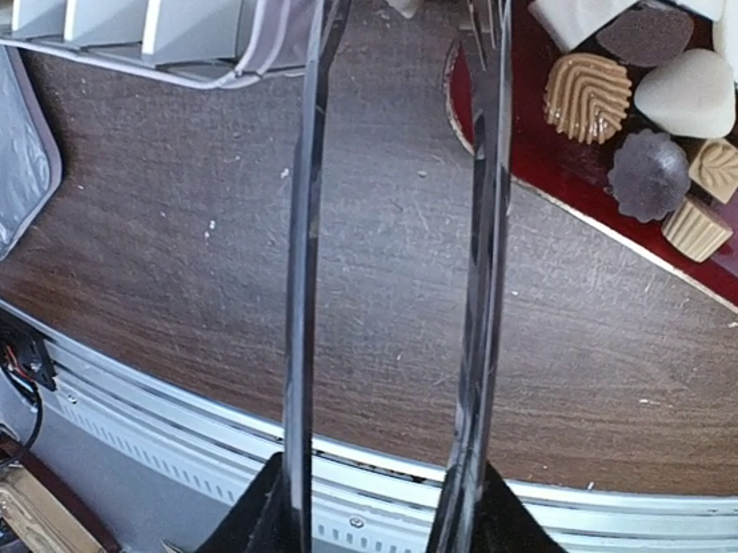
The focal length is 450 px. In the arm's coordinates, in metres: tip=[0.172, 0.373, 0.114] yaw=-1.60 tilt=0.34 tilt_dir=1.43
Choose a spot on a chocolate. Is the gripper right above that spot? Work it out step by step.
Chocolate: at (586, 99)
Going straight down, the gripper lands at: (457, 276)
Offset right in the image: about 0.041 m
Offset up in the image: about 0.075 m
Image right, in the arm's axes = (cos(yaw), sin(yaw)) = (cos(-1.60), sin(-1.60)) = (-0.029, -1.000)
Image up, in the arm's axes = (-sin(yaw), cos(yaw)) = (1.000, -0.029)
Move = offset right * image right + offset up * image up = 0.041 * (-0.029, -1.000) + 0.075 * (1.000, -0.029) = (0.074, -0.043) m
New position = tip + move = (0.172, 0.373) + (0.074, -0.043) = (0.246, 0.330) m
Distance to move = sqrt(0.074^2 + (-0.043)^2) = 0.086 m
Lined up (within 0.02 m)? 0.086 >= 0.02, so no
